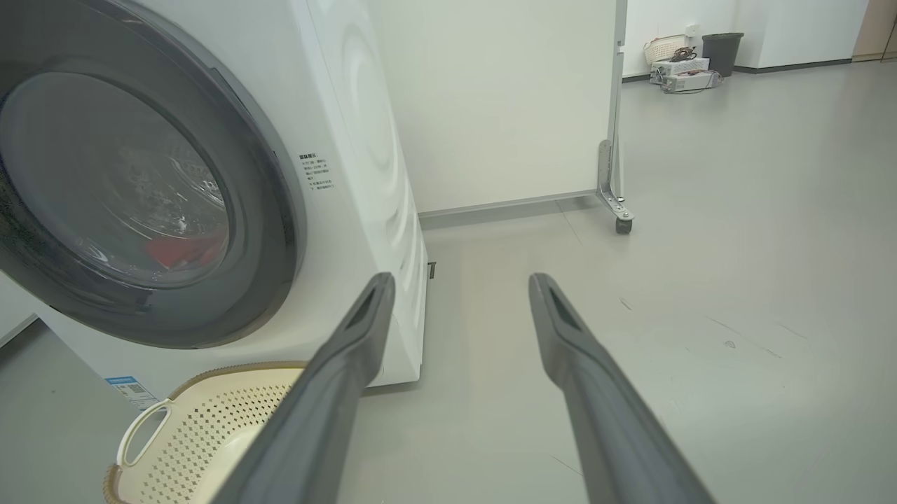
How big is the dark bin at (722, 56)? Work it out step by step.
Real size ≈ 28.2 cm
Edges: (722, 33), (722, 76)
Size in pixels = 76 − 33 = 43 px
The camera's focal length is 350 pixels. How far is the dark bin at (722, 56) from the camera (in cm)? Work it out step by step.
Depth = focal length × real size ÷ size in pixels = 350 × 28.2 ÷ 43 = 229.5 cm
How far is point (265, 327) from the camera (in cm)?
57.5
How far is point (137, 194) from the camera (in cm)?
51.2
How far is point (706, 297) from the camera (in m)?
0.788
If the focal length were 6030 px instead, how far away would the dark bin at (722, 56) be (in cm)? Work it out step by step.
Depth = focal length × real size ÷ size in pixels = 6030 × 28.2 ÷ 43 = 3954.6 cm
